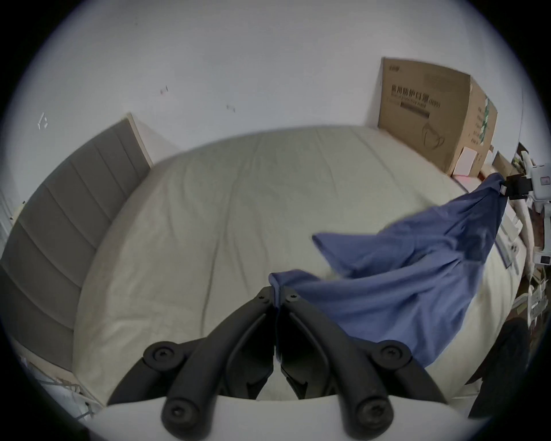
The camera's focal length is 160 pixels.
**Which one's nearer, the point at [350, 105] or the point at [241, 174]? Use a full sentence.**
The point at [350, 105] and the point at [241, 174] differ in depth, and the closer of them is the point at [241, 174].

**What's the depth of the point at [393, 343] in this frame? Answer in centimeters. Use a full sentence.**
From the lens, the point at [393, 343] is about 4.5 centimetres away.

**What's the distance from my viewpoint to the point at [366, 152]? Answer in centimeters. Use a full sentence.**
The z-distance from the camera to the point at [366, 152] is 54.8 centimetres.

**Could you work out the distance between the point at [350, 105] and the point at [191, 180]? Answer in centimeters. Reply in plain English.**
Straight-line distance, the point at [350, 105] to the point at [191, 180]: 95.9 centimetres.

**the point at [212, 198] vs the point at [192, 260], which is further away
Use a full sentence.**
Comparing the point at [212, 198] with the point at [192, 260], the object at greater depth is the point at [212, 198].

